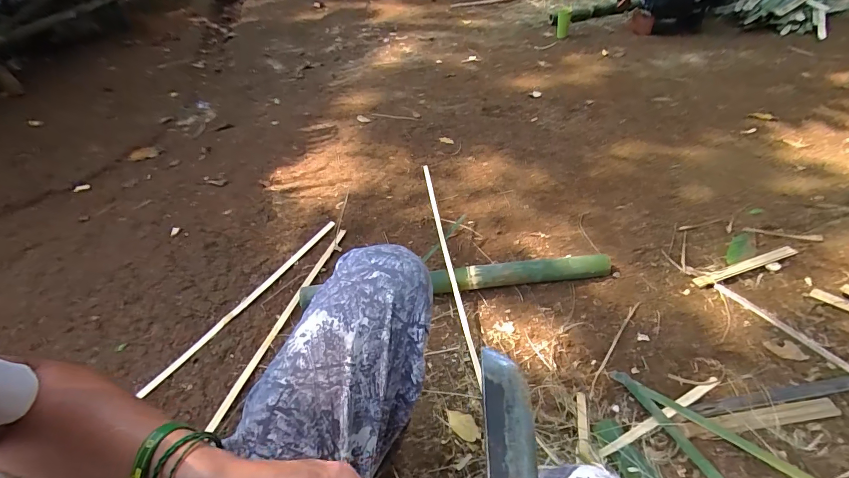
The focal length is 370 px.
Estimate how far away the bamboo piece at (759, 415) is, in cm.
64.5
